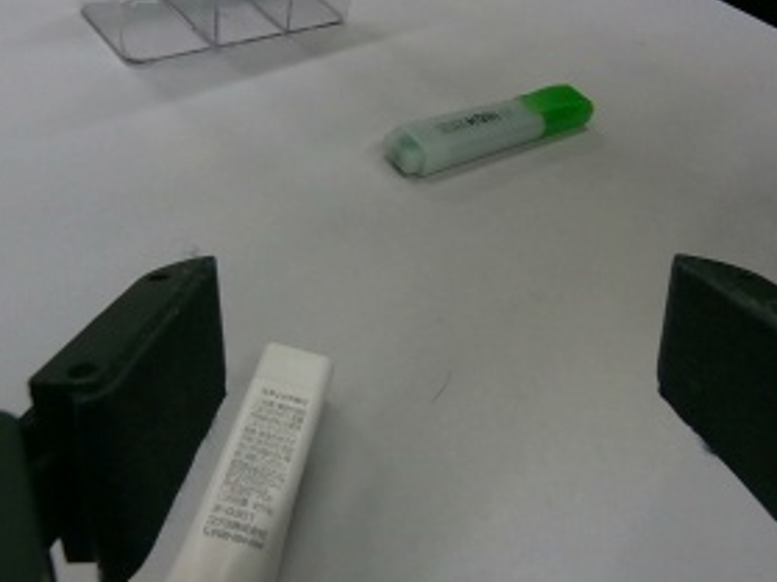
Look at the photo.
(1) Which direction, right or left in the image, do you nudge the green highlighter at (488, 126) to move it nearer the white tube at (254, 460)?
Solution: left
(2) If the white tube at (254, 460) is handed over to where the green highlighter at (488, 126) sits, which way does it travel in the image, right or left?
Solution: right
